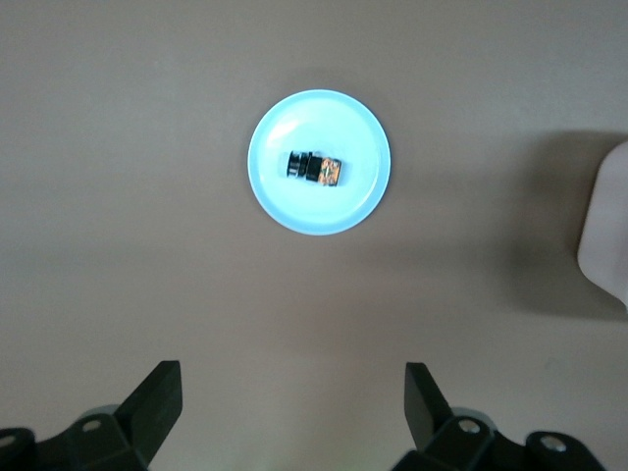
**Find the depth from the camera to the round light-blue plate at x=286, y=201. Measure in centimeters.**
Its depth is about 52.0 cm.

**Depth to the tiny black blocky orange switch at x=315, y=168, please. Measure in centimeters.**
48.4 cm from the camera.

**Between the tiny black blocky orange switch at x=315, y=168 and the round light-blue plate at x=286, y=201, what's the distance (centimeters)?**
6.7 cm or so.

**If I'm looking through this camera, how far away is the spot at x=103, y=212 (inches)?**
21.3 in or so.

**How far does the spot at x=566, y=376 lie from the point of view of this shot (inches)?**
It's about 22.4 in away.

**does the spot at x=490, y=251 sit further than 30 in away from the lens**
Nope.

